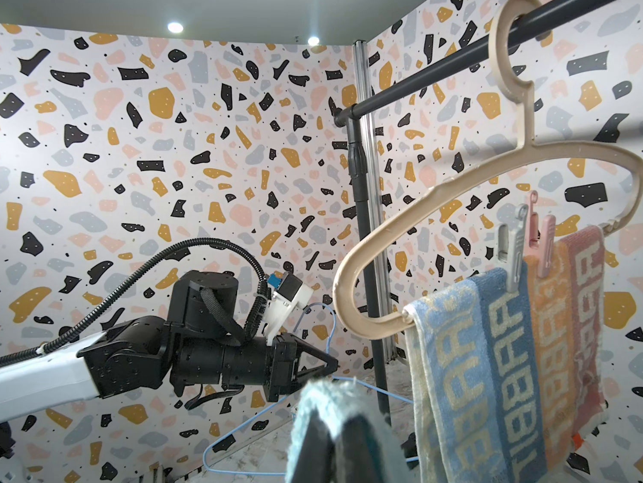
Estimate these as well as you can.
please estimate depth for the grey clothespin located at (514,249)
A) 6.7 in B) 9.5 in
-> B
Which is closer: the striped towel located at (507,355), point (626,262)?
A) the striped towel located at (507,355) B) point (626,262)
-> A
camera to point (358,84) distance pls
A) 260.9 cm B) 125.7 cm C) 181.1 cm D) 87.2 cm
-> D
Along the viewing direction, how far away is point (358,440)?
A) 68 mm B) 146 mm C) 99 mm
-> A
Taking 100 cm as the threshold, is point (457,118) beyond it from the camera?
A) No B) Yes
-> A
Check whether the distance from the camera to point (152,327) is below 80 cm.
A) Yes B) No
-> A
